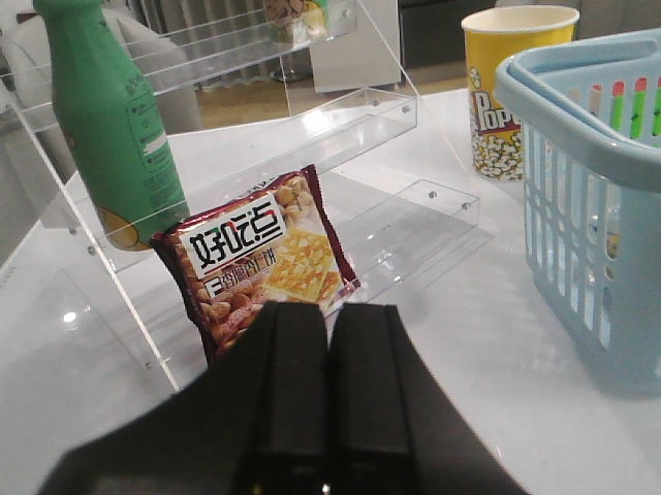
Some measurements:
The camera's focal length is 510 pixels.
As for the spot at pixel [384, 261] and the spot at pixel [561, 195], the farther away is the spot at pixel [384, 261].
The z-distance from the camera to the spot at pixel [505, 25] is 56.8 centimeters.
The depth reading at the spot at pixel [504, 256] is 49.0 centimeters.
